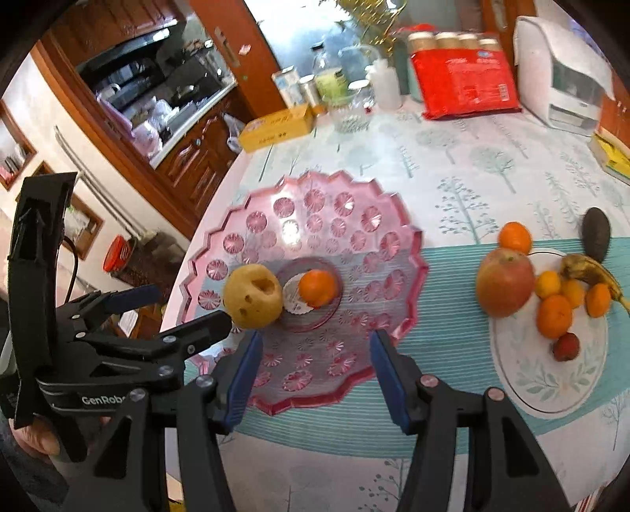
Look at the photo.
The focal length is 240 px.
(1) width of the yellow pear?
Options: 154 mm | 100 mm | 65 mm | 236 mm
Solution: 65 mm
(2) From where this photo was taken, how far away is the teal striped placemat?
Options: 141 mm | 236 mm
Solution: 236 mm
(3) Is the apple nearer to the camera than the small orange, or the other way round?
Options: the apple | the small orange
Solution: the apple
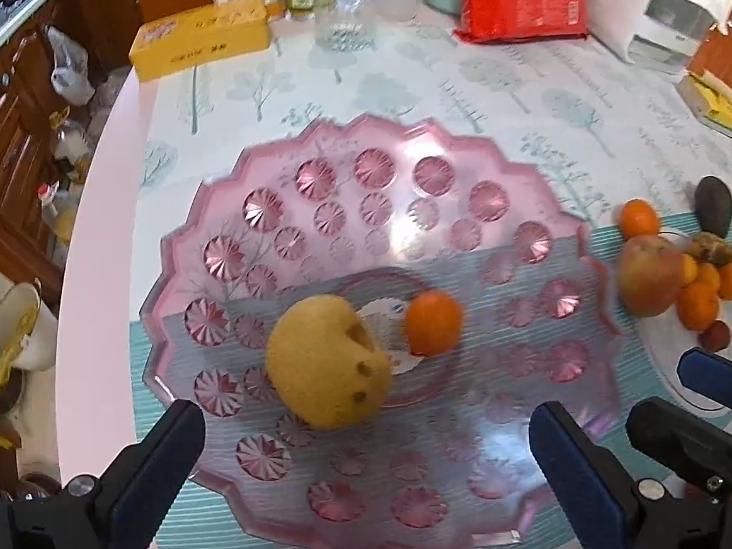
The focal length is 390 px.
(4) width of the small orange?
Options: 57 mm | 35 mm
Solution: 35 mm
(5) From where this photo was taken, how far away is the yellow pear?
Options: 180 mm | 121 mm
Solution: 180 mm
(6) Is the small orange nearer to the camera than the yellow box, or the other way round?
Options: the yellow box | the small orange
Solution: the small orange
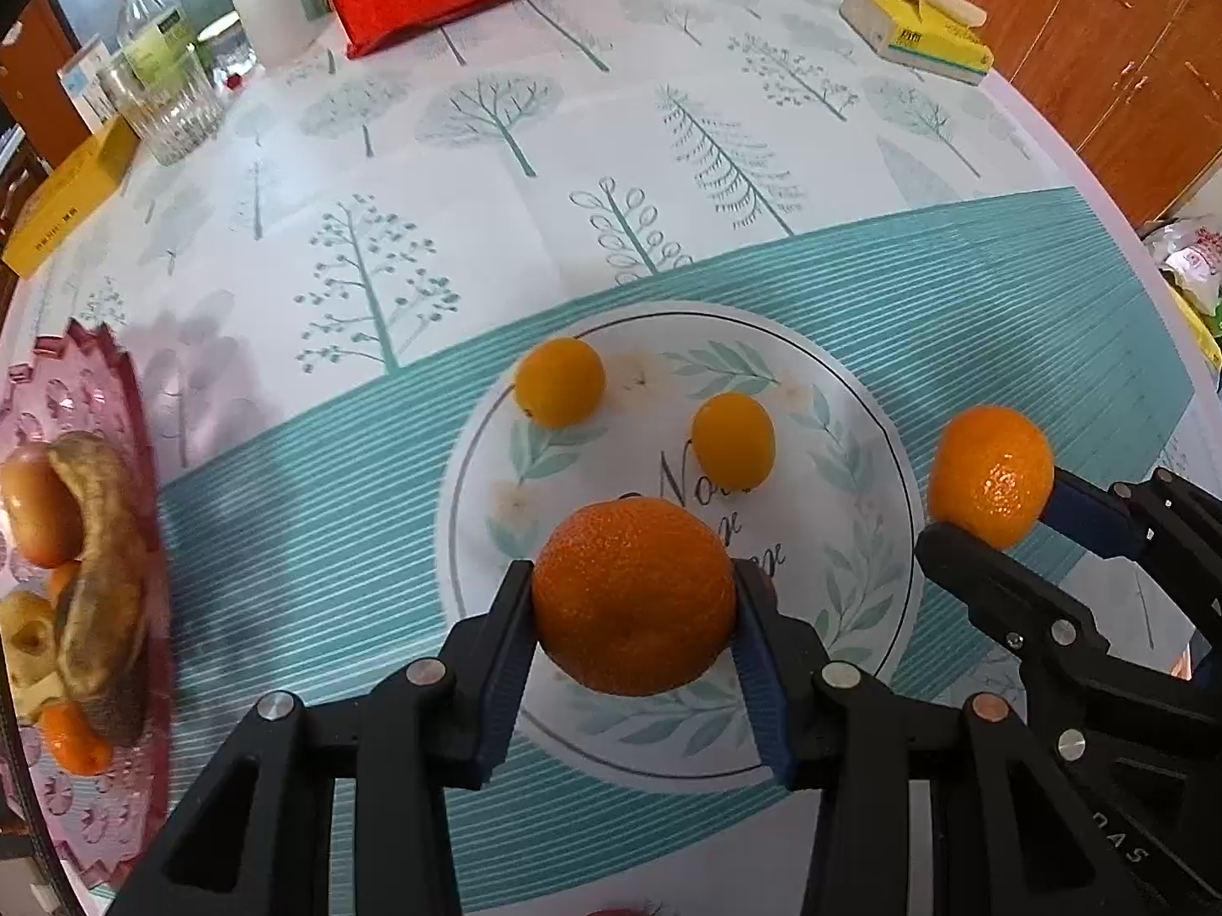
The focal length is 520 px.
(7) width of the deep-orange mandarin?
Options: 15 mm | 41 mm | 25 mm
Solution: 41 mm
(8) From where this photo was taken, how far away is the bench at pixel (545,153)?
Options: 256 mm | 173 mm
Solution: 256 mm
(9) Is the deep-orange mandarin nearer to the camera than the white leaf-print plate, or the other way round?
Options: the white leaf-print plate | the deep-orange mandarin
Solution: the deep-orange mandarin
